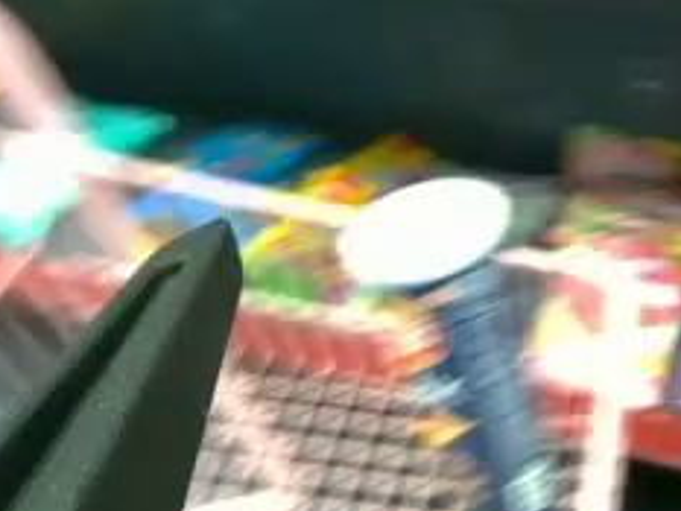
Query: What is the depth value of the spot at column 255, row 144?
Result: ~1018 mm.
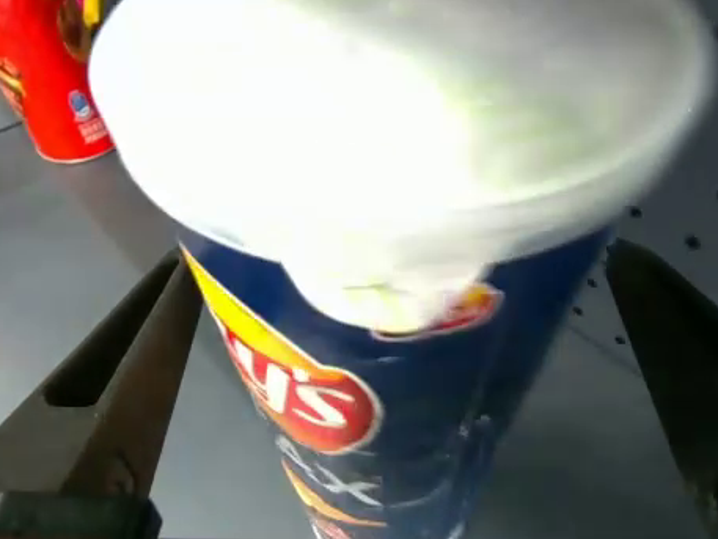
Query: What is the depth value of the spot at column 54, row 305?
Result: ~294 mm.
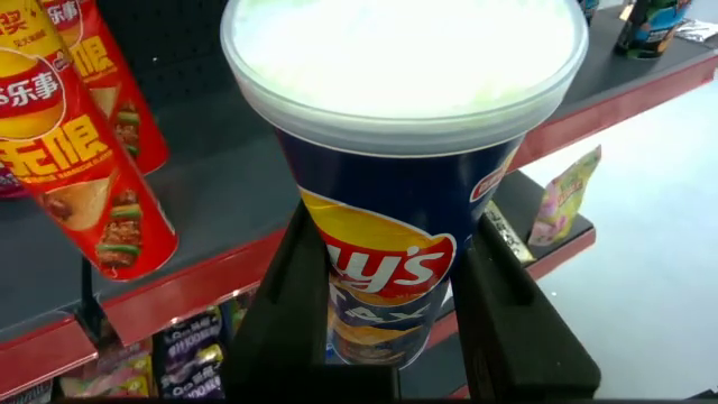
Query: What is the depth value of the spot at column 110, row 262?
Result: ~262 mm.
